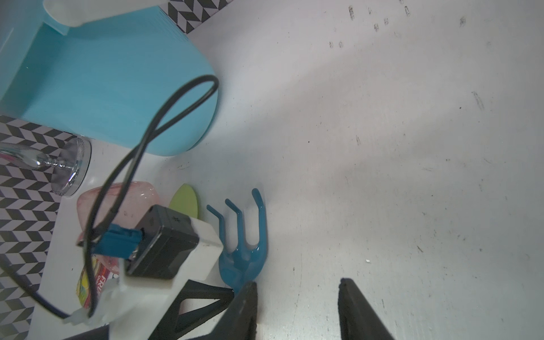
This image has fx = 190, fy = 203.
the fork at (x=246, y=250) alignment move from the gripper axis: 42 mm to the left; 78 mm down.
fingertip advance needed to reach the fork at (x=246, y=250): 95 mm.
